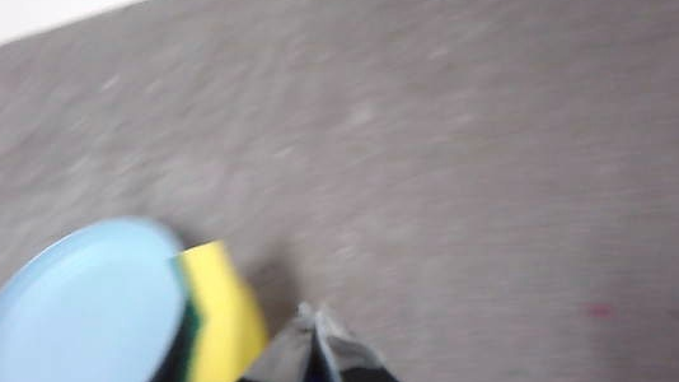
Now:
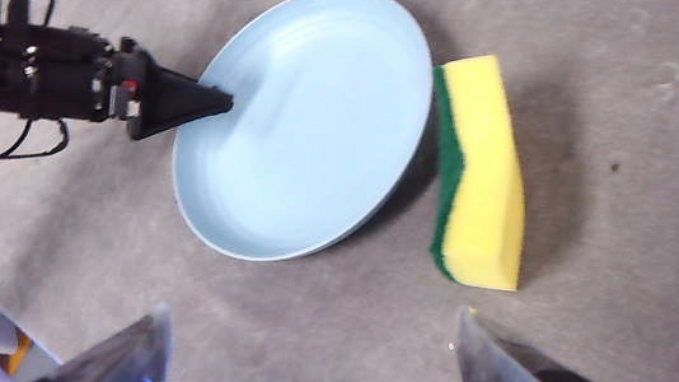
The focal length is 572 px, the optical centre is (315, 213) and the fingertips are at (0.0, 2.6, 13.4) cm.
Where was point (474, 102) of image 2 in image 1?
[204, 275]
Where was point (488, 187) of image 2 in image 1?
[223, 333]
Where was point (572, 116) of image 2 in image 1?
[289, 283]
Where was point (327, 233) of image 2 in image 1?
out of view
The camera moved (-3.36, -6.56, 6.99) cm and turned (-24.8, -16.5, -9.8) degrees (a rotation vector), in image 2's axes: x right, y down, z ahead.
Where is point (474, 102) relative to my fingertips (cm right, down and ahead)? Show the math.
In image 1: (204, 275)
Lens distortion: small
With the camera's turn undone = (204, 275) rotated by (24.8, 16.5, 9.8) degrees = (384, 14)
Disparity in x = 384 - 474 = -90 px
Pixels from centre = 384 - 315 = 69 px
Depth = (focal length * move right - pixels from centre * move ahead) / disparity = (572 * (-3.36) - 69 * 6.99) / (-90) = (-1921.92 - 482.31) / (-90) = -2404.23 / (-90) = 26.7 cm
Right of the camera = (x - centre x) * depth / focal length = (474 - 315) * 26.7 / 572 = 7.4 cm
Down from the camera = (y - centre y) * depth / focal length = (102 - 213) * 26.7 / 572 = -5.2 cm
Offset = (right, down, depth) - fingertips = (7.4, -5.2, 26.7) - (0.0, 2.6, 13.4) = (7.4, -7.8, 13.3) cm
Would the fingertips close on that exact spot? no
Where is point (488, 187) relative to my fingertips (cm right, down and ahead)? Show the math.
In image 1: (223, 333)
Lens distortion: small
With the camera's turn undone = (223, 333) rotated by (24.8, 16.5, 9.8) degrees = (393, 78)
Disparity in y = 78 - 187 = -109 px
Pixels from centre = 78 - 213 = -135 px
Depth = (focal length * move down - pixels from centre * move ahead) / disparity = (572 * (-6.56) - (-135) * 6.99) / (-109) = (-3752.32 - (-943.65)) / (-109) = -2808.67 / (-109) = 25.8 cm
Right of the camera = (x - centre x) * depth / focal length = (488 - 315) * 25.8 / 572 = 7.8 cm
Down from the camera = (y - centre y) * depth / focal length = (187 - 213) * 25.8 / 572 = -1.2 cm
Offset = (right, down, depth) - fingertips = (7.8, -1.2, 25.8) - (0.0, 2.6, 13.4) = (7.8, -3.8, 12.4) cm
Would the fingertips close on that exact spot? no
